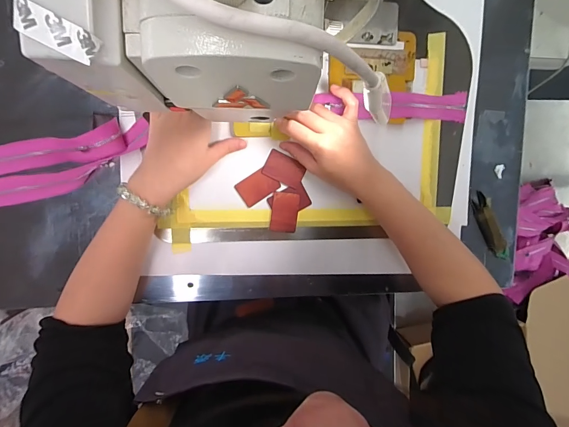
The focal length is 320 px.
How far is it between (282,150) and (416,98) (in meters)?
0.188

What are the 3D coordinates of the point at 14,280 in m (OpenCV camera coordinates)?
(-0.338, 0.084, 0.405)

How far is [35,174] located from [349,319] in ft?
1.685

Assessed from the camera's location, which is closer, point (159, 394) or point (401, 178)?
point (159, 394)

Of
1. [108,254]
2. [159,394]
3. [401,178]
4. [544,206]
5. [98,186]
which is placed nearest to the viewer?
[159,394]

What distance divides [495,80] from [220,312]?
0.568 m

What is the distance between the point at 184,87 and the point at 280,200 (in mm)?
242

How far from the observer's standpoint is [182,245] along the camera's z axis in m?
0.420

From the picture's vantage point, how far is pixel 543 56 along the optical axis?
0.601 meters

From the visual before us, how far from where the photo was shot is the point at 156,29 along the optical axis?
0.158 metres

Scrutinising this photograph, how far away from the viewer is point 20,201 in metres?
0.388

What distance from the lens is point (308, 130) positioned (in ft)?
1.202

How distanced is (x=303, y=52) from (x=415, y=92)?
0.330 m

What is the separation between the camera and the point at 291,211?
1.398 feet

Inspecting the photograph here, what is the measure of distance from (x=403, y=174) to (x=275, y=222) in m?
0.187

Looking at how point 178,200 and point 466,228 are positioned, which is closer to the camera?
point 178,200

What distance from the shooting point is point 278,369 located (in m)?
0.338

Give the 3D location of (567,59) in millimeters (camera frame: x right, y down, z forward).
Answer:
(517, -282, 592)

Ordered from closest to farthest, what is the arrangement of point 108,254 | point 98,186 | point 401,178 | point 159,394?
point 159,394 < point 108,254 < point 98,186 < point 401,178

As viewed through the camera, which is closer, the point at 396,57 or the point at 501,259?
the point at 396,57

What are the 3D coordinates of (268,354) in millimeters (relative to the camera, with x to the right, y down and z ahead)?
(-17, 155, 357)

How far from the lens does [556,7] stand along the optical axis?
559 mm

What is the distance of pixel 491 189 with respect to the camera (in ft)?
1.500
